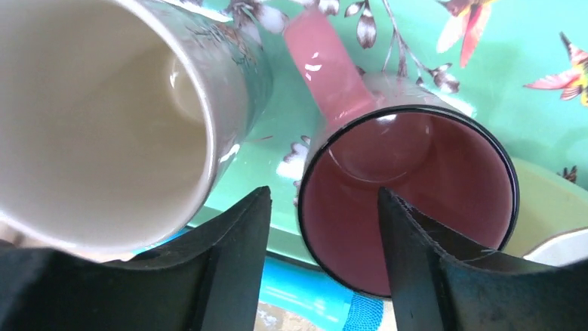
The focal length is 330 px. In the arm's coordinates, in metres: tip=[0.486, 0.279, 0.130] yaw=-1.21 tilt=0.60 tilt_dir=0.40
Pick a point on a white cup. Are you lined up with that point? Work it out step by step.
White cup: at (136, 81)
Going straight down, the gripper lands at: (321, 212)
Error right in the picture ≈ -0.110 m
Error up in the picture ≈ 0.057 m
Picture right, in the arm's axes = (cos(yaw), sin(yaw)) = (cos(-1.21), sin(-1.21)) = (0.353, -0.936)
Picture up, in the arm's axes = (-sin(yaw), cos(yaw)) = (0.936, 0.353)
Move = error right × picture right + error up × picture up = -0.110 × (0.353, -0.936) + 0.057 × (0.936, 0.353) = (0.015, 0.123) m
Target = tip + move = (0.486, 0.279) + (0.015, 0.123) = (0.501, 0.402) m
Length of the move = √(0.015² + 0.123²) = 0.124 m
Lined up (within 0.02 m)? 0.124 ≥ 0.02, so no
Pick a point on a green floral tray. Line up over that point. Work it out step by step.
Green floral tray: at (505, 64)
Going straight down, the gripper lands at: (321, 212)
Error right in the picture ≈ 0.122 m
Error up in the picture ≈ 0.069 m
Picture right, in the arm's axes = (cos(yaw), sin(yaw)) = (cos(-1.21), sin(-1.21)) = (0.353, -0.936)
Picture up, in the arm's axes = (-sin(yaw), cos(yaw)) = (0.936, 0.353)
Move = error right × picture right + error up × picture up = 0.122 × (0.353, -0.936) + 0.069 × (0.936, 0.353) = (0.108, -0.090) m
Target = tip + move = (0.486, 0.279) + (0.108, -0.090) = (0.594, 0.189) m
Length of the move = √(0.108² + (-0.090)²) = 0.141 m
Already lined up (within 0.02 m)? 0.141 ≥ 0.02, so no
